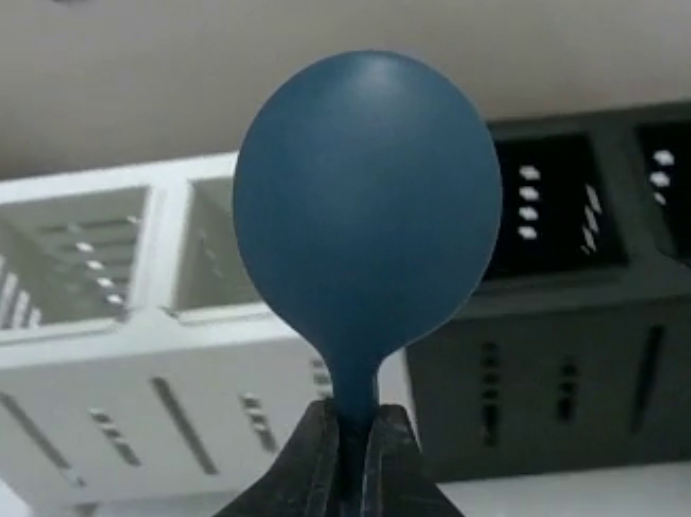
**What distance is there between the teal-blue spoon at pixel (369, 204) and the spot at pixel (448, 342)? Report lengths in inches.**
7.6

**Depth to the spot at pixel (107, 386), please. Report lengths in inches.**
12.7

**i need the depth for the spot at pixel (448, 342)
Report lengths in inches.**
12.0

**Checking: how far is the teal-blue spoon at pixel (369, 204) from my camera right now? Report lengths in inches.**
4.6

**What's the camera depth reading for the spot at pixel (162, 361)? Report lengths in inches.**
12.2

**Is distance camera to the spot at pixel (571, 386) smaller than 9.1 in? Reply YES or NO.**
NO

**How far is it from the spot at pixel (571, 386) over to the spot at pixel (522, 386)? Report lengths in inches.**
0.8

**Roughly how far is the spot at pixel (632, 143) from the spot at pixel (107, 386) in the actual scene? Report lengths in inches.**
9.1

